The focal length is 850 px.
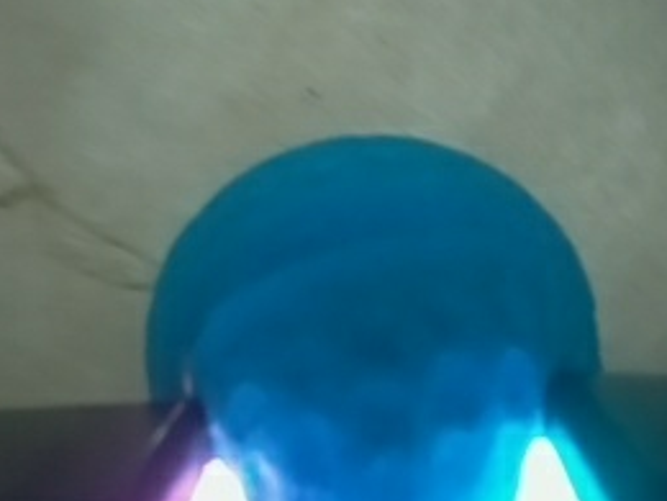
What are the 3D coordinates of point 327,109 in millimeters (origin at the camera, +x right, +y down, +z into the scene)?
(-1, -13, 80)

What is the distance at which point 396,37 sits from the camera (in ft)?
0.260

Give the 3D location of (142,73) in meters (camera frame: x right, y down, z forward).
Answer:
(-0.018, -0.017, 0.080)

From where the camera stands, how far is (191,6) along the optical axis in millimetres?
80

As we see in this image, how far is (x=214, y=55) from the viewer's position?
8.0 centimetres

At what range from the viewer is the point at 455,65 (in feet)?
0.260

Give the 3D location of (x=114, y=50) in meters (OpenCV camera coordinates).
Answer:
(-0.021, -0.019, 0.080)

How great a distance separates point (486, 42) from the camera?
7.9 centimetres

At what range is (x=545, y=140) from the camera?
0.080 metres

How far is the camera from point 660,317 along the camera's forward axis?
80mm

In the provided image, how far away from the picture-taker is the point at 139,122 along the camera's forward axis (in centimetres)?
8.1

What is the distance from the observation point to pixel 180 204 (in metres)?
0.081

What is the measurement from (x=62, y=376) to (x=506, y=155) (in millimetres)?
47
